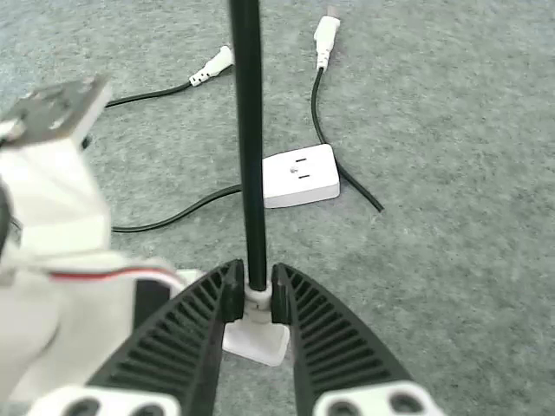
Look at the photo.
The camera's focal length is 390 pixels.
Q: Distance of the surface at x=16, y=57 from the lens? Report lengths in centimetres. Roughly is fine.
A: It's roughly 34 centimetres from the lens.
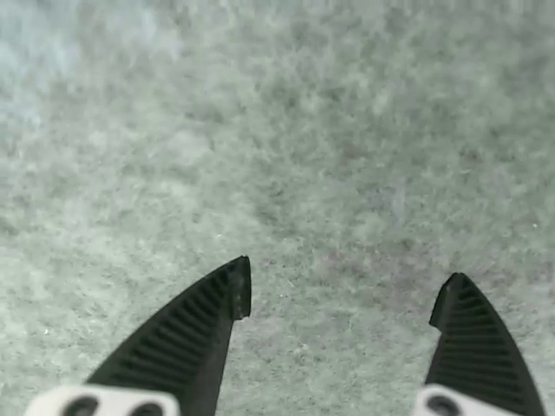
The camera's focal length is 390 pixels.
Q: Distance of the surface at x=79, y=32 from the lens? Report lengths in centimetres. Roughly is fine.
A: It's roughly 10 centimetres from the lens.
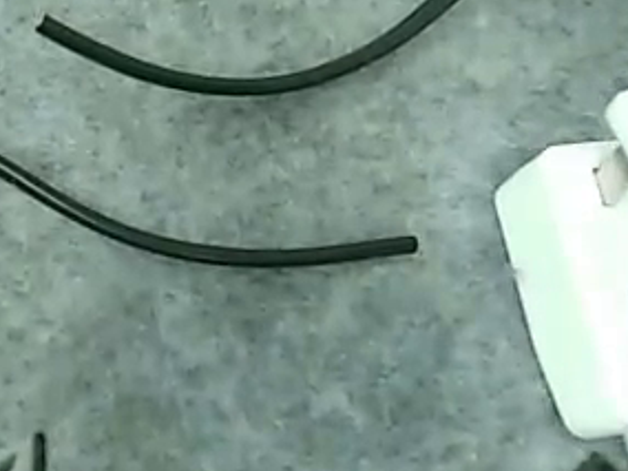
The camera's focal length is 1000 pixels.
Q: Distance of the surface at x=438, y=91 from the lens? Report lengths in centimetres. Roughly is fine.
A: It's roughly 21 centimetres from the lens.
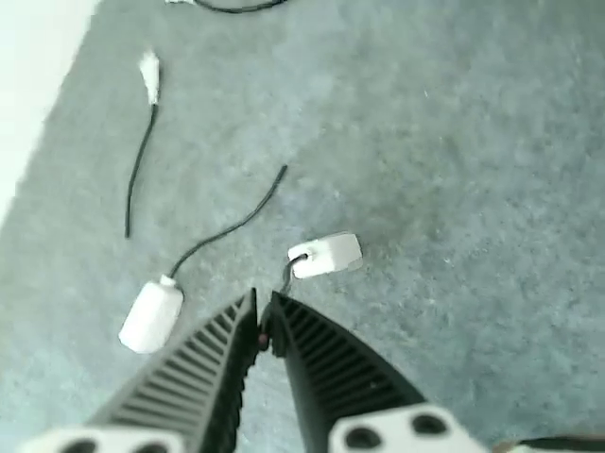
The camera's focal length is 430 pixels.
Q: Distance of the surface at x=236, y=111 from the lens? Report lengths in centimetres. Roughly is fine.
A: It's roughly 36 centimetres from the lens.
